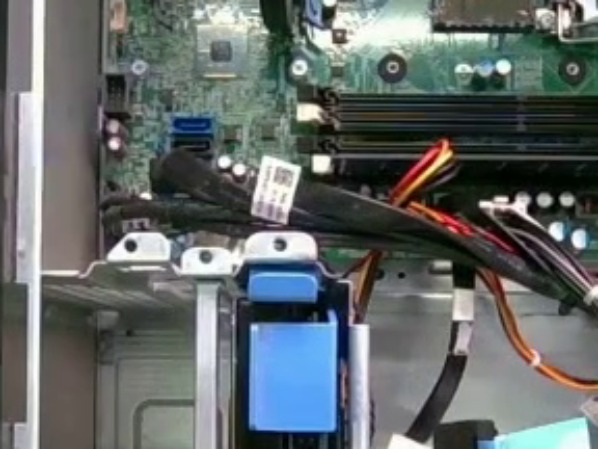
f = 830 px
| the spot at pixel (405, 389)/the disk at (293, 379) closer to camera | the disk at (293, 379) |
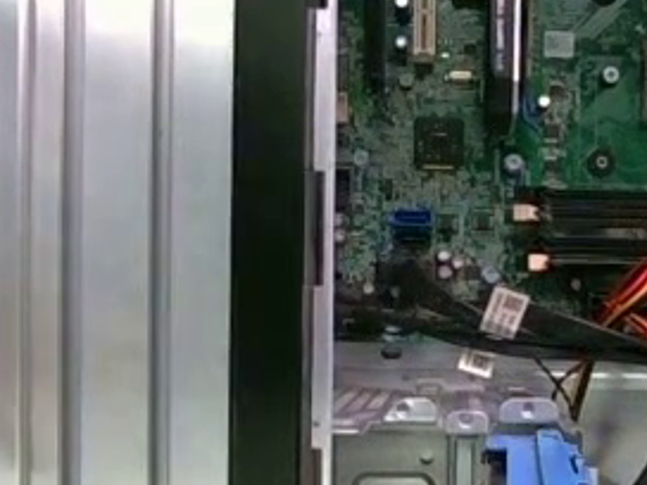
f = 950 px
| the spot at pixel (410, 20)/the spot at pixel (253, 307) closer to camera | the spot at pixel (253, 307) |
